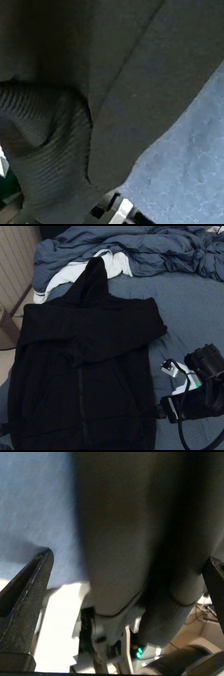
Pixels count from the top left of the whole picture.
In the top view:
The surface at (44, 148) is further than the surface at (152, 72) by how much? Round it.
0.04m
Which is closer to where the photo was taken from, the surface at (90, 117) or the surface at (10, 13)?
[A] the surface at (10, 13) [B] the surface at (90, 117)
[A] the surface at (10, 13)
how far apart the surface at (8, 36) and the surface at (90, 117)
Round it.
0.05m
